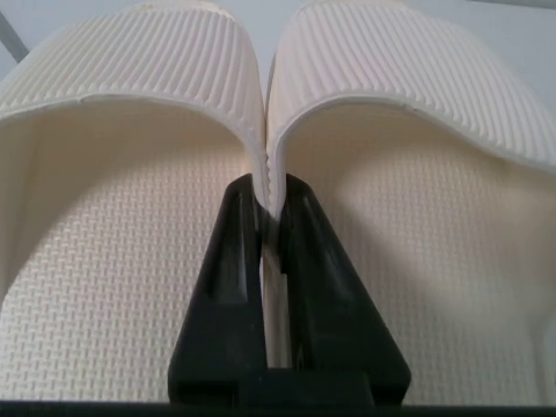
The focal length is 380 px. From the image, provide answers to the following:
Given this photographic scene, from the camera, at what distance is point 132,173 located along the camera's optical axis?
8.38 inches

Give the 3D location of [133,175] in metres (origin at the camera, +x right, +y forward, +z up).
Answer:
(-0.085, 0.213, 0.019)

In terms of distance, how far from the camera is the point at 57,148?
0.636 feet

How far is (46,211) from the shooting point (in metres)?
0.20

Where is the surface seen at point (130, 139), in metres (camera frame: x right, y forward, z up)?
(-0.085, 0.208, 0.040)

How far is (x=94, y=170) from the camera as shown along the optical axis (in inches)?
8.17

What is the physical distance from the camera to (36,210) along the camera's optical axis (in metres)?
0.19

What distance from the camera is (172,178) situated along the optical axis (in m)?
0.21

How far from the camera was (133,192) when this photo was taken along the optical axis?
209 mm

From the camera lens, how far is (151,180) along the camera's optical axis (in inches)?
8.36

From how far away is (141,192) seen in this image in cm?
20.9
